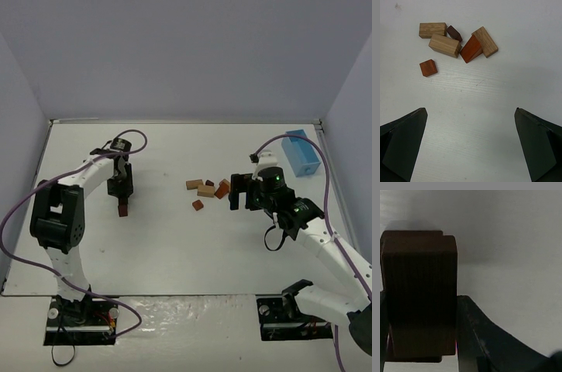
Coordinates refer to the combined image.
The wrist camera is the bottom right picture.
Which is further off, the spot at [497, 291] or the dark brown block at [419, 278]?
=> spot at [497, 291]
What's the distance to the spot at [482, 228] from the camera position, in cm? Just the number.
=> 15.8
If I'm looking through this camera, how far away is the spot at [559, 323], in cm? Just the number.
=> 19.5
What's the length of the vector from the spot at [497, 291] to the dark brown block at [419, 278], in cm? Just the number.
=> 6.0
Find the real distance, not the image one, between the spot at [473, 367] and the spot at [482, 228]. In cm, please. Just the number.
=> 8.6
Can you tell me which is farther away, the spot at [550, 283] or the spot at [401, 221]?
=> spot at [550, 283]
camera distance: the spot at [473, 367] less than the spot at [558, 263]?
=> yes
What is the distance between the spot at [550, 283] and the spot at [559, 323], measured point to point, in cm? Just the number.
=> 2.9
